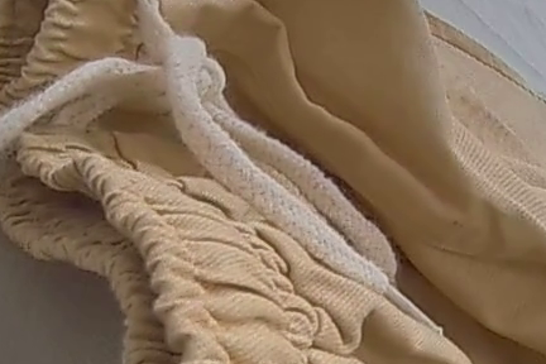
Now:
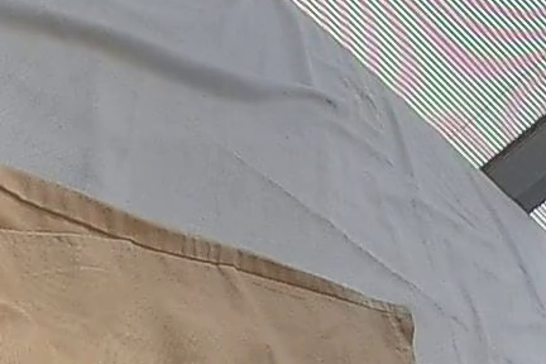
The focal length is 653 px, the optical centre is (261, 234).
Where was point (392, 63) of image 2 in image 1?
out of view
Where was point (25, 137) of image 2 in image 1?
out of view
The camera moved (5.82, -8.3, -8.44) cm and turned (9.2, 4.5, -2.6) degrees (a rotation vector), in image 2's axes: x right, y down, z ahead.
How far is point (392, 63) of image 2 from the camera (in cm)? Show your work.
Match in image 1: out of view, so can't triangulate
Depth by eye ≈ 129.2 cm
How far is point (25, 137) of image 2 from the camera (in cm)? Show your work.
Match in image 1: out of view, so can't triangulate
Depth by eye ≈ 37.4 cm
